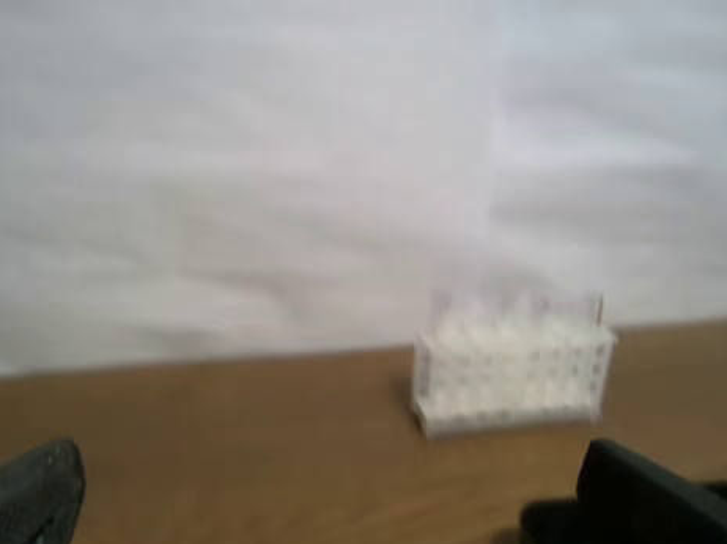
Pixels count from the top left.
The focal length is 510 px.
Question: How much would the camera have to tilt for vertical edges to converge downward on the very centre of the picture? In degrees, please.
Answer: 70°

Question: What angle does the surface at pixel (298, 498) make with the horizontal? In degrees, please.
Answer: 0°

